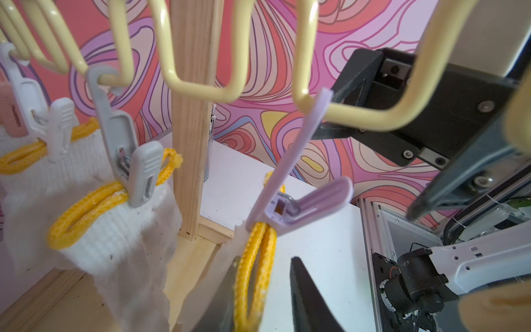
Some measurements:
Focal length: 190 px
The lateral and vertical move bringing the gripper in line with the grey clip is 2.9 in to the left and 1.6 in up.
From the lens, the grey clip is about 4.1 in away.
